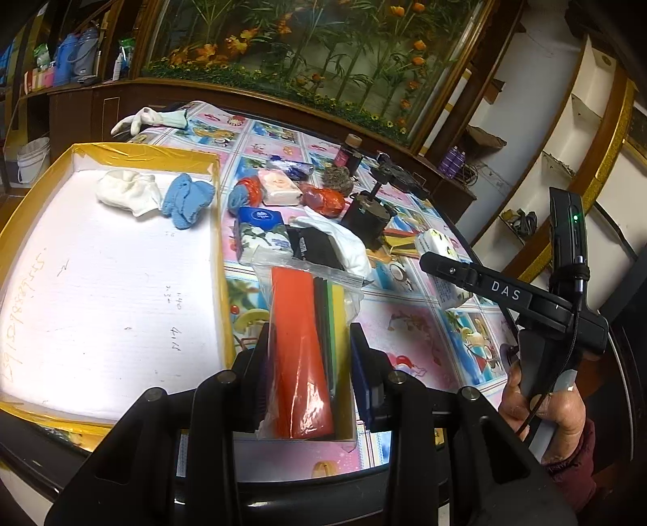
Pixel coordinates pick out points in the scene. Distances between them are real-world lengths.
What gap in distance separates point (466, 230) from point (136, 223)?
192.7cm

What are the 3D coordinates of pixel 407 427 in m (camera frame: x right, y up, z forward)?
(0.025, -0.043, 0.052)

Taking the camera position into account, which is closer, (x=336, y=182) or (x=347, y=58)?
(x=336, y=182)

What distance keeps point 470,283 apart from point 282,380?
0.445 ft

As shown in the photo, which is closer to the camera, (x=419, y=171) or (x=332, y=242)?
(x=332, y=242)

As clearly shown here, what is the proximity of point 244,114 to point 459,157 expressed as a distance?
1.385 meters

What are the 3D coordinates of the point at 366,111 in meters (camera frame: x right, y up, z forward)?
(0.337, 0.941, 1.293)

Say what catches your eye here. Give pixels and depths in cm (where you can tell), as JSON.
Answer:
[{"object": "yellow-rimmed box", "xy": [220, 227]}, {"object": "white cloth", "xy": [344, 239], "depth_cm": 27.3}]

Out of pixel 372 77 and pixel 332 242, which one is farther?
pixel 372 77

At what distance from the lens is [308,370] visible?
9.2 cm

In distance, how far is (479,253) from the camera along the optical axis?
1309mm

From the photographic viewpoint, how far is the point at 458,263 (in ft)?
0.577

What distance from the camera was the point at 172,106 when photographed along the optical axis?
1.685 feet

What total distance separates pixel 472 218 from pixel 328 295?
6.183 feet

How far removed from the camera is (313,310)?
0.108 m

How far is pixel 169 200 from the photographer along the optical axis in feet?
0.747

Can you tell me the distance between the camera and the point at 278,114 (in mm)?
1158

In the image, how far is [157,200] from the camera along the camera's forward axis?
22.3 cm
